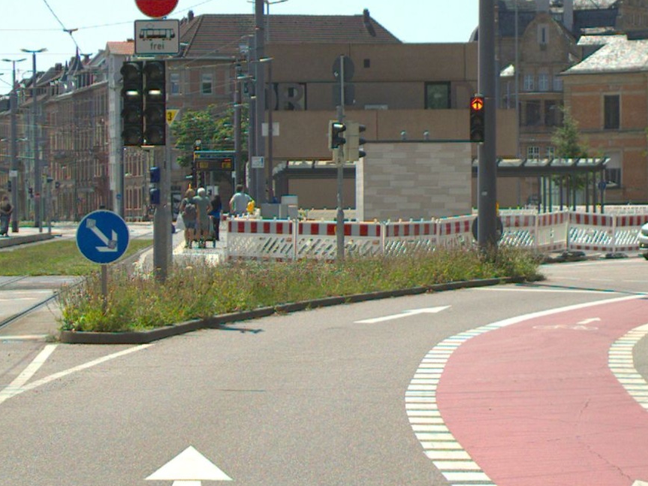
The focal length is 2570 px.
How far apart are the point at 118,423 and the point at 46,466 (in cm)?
316

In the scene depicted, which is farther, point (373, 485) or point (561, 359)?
point (561, 359)

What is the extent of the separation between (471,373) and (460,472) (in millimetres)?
8803

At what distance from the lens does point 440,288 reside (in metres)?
40.6

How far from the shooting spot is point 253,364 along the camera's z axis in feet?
82.1

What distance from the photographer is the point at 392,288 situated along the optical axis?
38.8m

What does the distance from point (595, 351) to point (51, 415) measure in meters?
9.58

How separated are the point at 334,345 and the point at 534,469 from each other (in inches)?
487

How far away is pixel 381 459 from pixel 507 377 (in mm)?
7825

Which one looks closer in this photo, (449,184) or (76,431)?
(76,431)

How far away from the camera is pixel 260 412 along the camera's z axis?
19767mm

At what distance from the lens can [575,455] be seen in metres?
16.6

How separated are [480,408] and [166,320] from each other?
30.1ft

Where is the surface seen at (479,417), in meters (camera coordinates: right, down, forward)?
(1.17, 1.31, 19.49)

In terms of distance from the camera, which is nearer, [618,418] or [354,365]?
[618,418]

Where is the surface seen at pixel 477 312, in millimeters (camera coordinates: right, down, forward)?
(2104, 946, 35196)

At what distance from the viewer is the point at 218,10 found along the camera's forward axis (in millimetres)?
32464

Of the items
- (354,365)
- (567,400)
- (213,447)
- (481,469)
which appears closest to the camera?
(481,469)

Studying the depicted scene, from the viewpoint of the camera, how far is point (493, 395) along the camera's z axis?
2179 centimetres

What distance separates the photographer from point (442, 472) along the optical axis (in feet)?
50.4

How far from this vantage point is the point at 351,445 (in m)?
17.1

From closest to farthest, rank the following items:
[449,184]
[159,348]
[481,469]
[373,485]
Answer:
[373,485], [481,469], [159,348], [449,184]

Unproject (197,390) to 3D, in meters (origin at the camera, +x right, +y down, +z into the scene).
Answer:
(-1.08, 1.25, 22.00)
